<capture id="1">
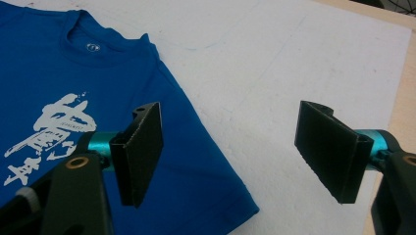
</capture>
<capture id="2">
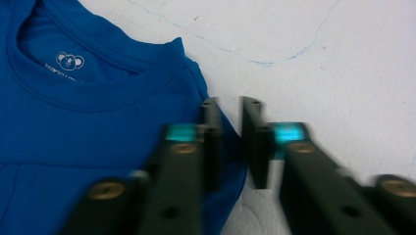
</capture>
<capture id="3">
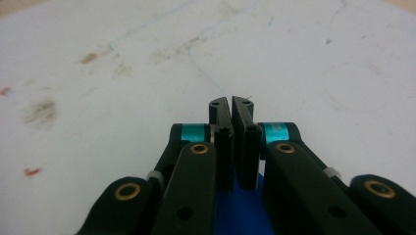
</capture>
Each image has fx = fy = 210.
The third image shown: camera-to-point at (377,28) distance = 0.206 m
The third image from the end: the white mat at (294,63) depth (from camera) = 0.237 m
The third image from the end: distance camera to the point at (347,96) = 0.208 m
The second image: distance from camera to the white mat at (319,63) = 0.129 m
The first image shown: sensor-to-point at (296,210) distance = 0.147 m
